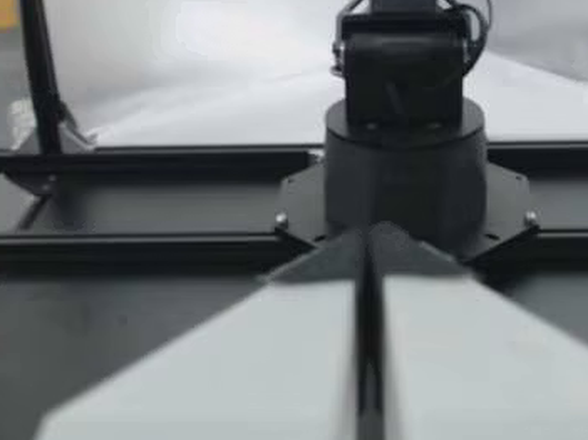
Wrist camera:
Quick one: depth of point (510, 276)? Close to 743 mm.
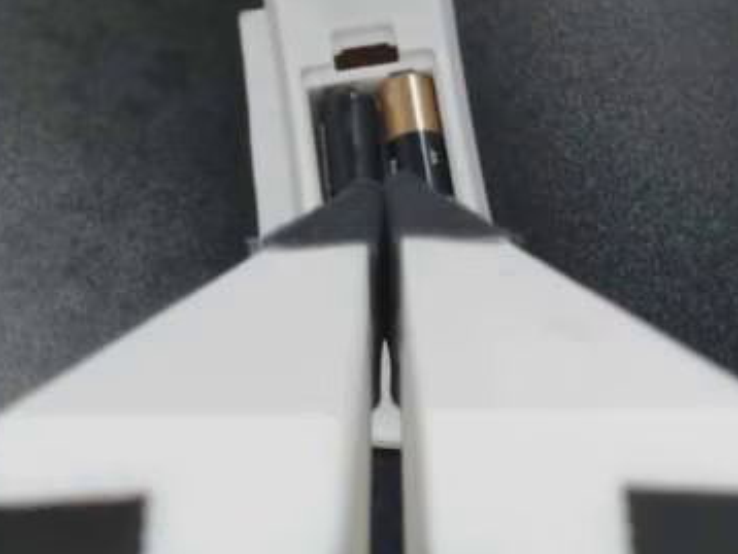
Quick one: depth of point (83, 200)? Close to 333 mm.
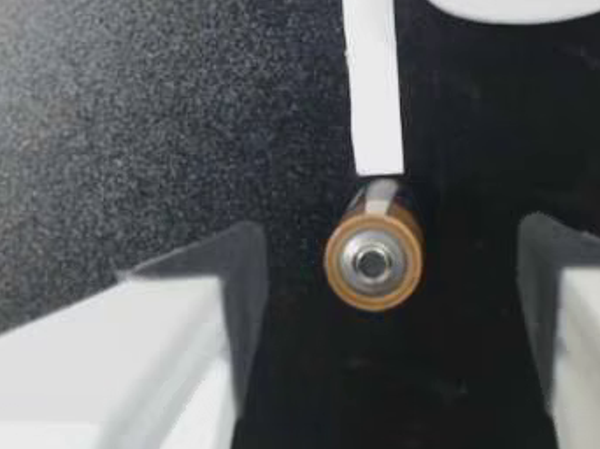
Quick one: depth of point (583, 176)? Close to 199 mm.
